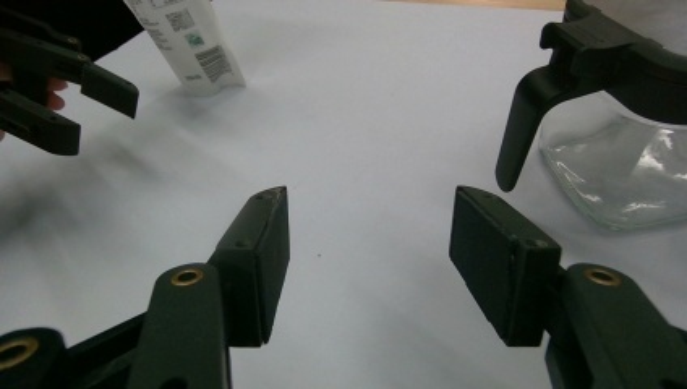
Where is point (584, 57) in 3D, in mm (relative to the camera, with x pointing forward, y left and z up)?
(118, -82, 46)

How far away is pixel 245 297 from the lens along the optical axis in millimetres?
71

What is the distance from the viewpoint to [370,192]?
0.220 m

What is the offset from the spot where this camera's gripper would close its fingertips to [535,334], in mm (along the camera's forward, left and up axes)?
(-38, -32, -23)

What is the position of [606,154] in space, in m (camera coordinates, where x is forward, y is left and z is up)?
(0.194, -0.146, 0.022)

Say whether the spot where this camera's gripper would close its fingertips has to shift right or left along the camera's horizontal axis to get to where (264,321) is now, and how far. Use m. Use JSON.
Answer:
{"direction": "left", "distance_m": 0.025}

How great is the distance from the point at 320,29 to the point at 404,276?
1.016 feet

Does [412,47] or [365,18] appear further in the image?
[365,18]

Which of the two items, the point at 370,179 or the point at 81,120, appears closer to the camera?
the point at 370,179

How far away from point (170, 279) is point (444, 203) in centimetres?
16.3

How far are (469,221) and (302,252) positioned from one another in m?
0.130

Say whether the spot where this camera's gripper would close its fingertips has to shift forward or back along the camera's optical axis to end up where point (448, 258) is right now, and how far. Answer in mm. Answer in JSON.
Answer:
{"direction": "forward", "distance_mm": 67}

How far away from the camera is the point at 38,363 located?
0.052 meters

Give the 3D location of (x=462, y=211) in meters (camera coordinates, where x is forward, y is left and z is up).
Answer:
(0.095, -0.032, -0.005)

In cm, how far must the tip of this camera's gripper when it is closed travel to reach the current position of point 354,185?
11.6

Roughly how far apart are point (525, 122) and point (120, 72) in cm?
49.4

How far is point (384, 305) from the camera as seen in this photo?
0.173 m

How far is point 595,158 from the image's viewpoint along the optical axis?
19.4 centimetres

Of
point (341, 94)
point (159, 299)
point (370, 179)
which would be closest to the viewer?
point (159, 299)

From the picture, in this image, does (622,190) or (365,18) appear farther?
(365,18)

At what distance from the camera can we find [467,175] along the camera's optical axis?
0.209 metres

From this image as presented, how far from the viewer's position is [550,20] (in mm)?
290

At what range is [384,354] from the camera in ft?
0.519

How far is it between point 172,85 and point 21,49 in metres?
0.162

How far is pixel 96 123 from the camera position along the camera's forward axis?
1.236 ft

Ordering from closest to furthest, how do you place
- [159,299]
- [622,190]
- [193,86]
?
1. [159,299]
2. [622,190]
3. [193,86]

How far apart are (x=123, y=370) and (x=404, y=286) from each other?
137 mm
